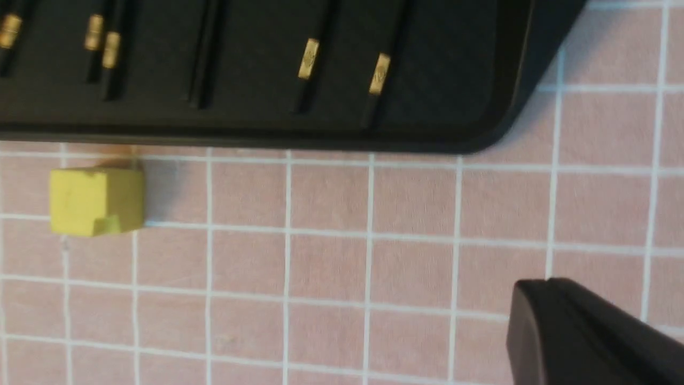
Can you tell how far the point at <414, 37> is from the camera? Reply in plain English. The z-distance from the camera to the point at <414, 37> is 27.2 centimeters.
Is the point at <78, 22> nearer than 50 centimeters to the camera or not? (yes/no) Yes
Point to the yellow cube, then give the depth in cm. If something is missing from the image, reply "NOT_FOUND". <96, 200>, 28.2 centimeters
